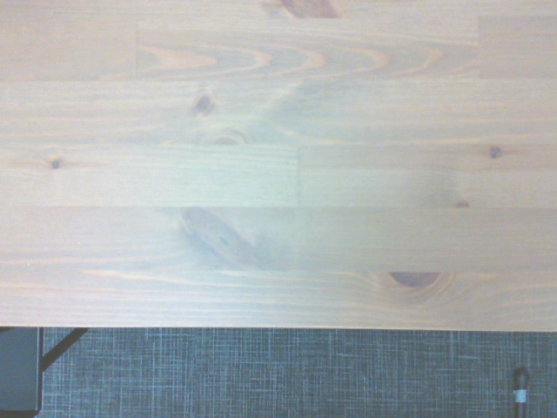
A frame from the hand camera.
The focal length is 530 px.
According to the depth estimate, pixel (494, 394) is 1.100 m from the camera.
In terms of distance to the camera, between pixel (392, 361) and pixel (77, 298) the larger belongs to pixel (392, 361).
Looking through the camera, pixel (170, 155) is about 0.403 m away.
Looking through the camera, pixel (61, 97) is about 0.408 m away.
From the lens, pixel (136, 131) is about 0.405 m away.
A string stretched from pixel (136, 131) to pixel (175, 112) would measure 0.033 m.
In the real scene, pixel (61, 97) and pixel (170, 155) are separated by 0.095 m, point to point.
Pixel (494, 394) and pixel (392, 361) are 0.219 m apart.
